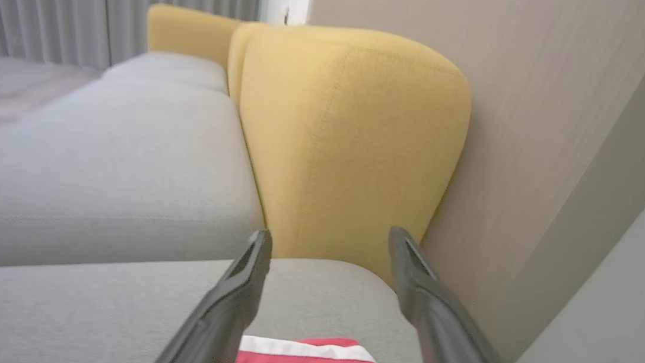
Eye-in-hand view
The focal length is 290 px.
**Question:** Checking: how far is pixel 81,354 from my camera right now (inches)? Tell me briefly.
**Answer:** From the viewpoint of this photo, pixel 81,354 is 8.6 inches away.

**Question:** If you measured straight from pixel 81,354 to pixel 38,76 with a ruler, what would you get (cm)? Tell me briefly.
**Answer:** As the crow flies, pixel 81,354 to pixel 38,76 is 316.1 centimeters.

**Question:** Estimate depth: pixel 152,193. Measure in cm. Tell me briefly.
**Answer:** The camera sees pixel 152,193 at a depth of 51.6 centimeters.

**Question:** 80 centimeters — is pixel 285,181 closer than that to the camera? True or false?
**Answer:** True

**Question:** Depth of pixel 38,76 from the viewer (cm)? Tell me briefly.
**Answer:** In this image, the depth of pixel 38,76 is roughly 238.0 centimeters.

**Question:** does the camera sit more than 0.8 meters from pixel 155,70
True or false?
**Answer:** True

